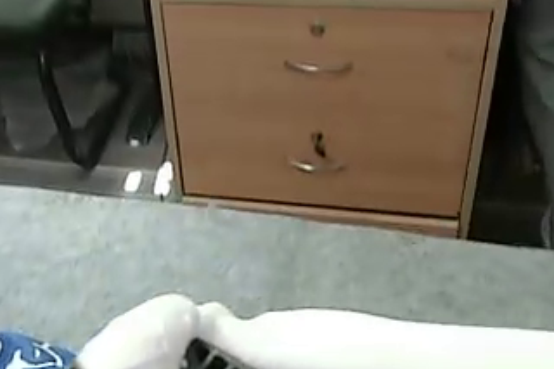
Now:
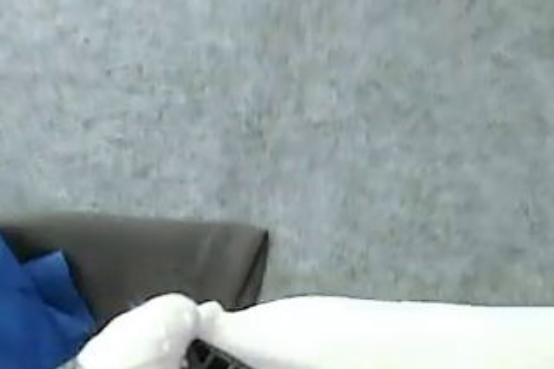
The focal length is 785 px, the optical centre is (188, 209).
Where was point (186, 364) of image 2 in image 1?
on the gripper
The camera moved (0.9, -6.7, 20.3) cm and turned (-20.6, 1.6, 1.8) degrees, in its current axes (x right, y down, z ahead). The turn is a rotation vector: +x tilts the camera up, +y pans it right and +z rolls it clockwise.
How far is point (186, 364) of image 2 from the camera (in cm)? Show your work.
Match in image 1: it moves with the camera, so can't triangulate
Depth by eye ≈ 12.7 cm
